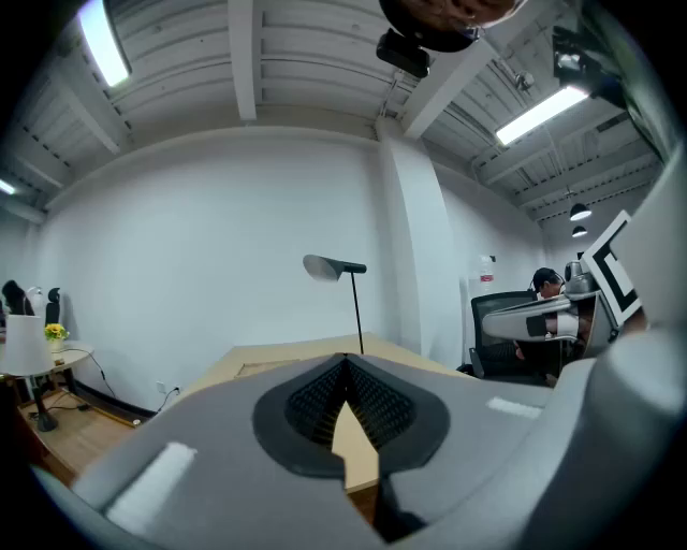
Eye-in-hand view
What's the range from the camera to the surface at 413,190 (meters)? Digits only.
1.27

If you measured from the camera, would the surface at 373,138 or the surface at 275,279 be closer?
surface at 275,279

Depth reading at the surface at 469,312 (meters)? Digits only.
1.47

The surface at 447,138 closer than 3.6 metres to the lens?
Yep.

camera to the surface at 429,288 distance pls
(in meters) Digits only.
1.17

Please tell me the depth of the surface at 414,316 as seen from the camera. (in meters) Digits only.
1.18

